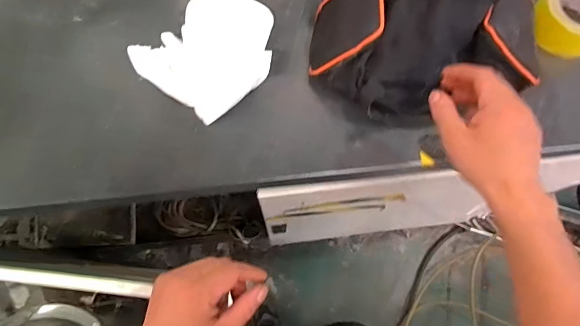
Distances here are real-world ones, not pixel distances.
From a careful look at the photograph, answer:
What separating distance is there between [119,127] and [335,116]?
305 millimetres

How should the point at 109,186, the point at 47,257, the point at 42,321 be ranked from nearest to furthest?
1. the point at 109,186
2. the point at 42,321
3. the point at 47,257

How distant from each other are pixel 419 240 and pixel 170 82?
1193mm

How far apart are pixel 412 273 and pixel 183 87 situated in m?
1.169

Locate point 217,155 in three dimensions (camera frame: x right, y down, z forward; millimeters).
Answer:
(-100, -11, 519)

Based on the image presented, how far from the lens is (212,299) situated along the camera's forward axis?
1.109 feet

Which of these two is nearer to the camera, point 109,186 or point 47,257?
point 109,186

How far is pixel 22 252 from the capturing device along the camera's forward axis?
49.03 inches

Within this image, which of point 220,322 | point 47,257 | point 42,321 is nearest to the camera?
point 220,322

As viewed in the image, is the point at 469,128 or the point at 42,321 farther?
the point at 42,321

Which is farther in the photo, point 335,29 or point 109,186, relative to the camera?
point 335,29

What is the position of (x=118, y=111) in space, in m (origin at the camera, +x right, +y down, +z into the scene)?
(-0.245, -0.074, 0.529)

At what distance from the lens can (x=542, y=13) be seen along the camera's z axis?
56.9 cm

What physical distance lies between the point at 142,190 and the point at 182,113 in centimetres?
12.2

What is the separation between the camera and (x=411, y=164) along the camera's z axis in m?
0.526

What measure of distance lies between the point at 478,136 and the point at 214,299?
0.282 m

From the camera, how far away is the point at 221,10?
0.532m

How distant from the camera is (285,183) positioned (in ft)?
1.747

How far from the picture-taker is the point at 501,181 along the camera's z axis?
34.0 cm

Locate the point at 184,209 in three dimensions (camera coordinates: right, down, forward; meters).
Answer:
(-0.377, 0.164, 1.330)

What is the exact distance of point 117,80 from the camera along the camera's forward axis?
53.9 cm

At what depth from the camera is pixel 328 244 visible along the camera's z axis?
141.4 cm

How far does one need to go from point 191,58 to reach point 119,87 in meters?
0.113
